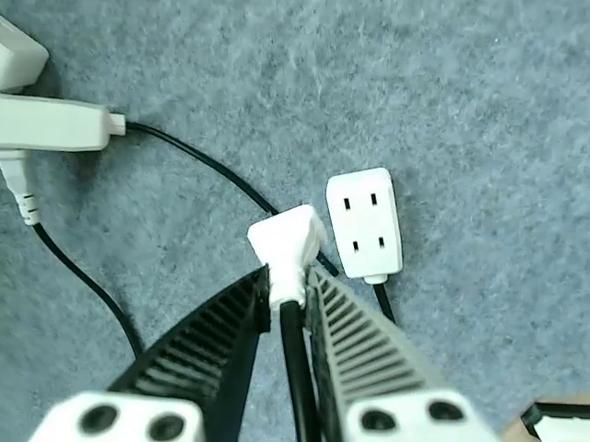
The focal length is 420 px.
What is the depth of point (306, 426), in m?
0.099
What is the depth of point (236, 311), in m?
0.110
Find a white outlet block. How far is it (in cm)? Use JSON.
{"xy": [364, 225], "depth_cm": 19.1}
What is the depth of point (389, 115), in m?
0.191
